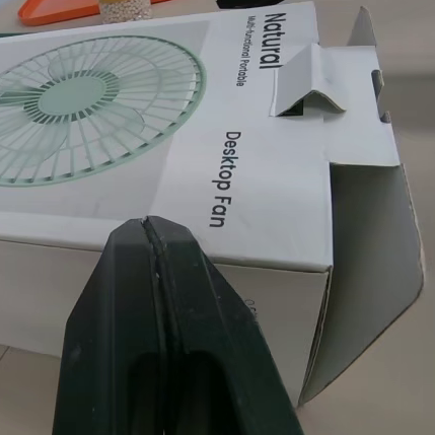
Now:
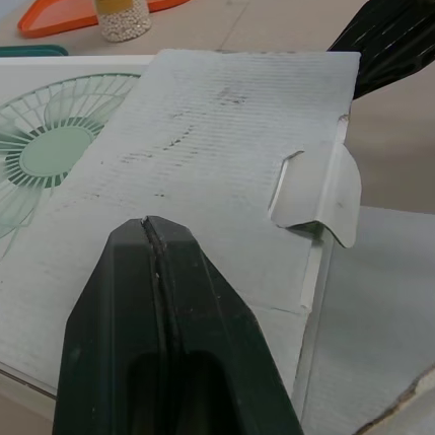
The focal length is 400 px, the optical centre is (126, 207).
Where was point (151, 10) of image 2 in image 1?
[153, 1]
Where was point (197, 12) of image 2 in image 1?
[197, 4]
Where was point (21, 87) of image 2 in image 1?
[31, 57]
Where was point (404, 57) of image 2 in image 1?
moved
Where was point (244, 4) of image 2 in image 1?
out of view
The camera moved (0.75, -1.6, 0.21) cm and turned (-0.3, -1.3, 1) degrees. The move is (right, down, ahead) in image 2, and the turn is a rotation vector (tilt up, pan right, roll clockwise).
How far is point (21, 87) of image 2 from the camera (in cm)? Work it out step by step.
Same point in image 1: (31, 57)
Lens distortion: small
Corrected for the turn = (31, 57) rotated by (0.3, 1.3, -1) degrees = (38, 57)
Disparity in y = 57 - 87 = -30 px
Pixels from centre = 57 - 207 = -150 px
Depth = (focal length × move down - pixels from centre × move ahead) / disparity = (400 × (-1.6) - (-150) × 0.21) / (-30) = (-640 - (-31.5)) / (-30) = -608.5 / (-30) = 20.3 cm
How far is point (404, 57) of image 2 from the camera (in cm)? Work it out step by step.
Same point in image 1: it moved, so can't triangulate
Depth by eye ≈ 14.5 cm
